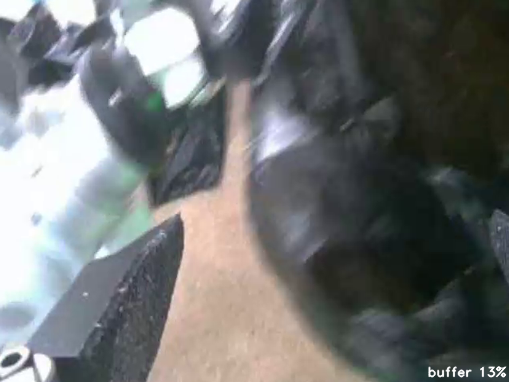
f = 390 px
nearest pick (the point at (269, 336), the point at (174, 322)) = point at (269, 336)
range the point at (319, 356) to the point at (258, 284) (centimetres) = 16.3
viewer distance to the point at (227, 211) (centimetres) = 83.2
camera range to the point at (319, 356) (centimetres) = 62.6
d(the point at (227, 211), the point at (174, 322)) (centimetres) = 19.8
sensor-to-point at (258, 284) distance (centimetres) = 73.1
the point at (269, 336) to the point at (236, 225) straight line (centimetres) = 20.0
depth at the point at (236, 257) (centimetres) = 77.7
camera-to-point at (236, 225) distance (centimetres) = 80.7
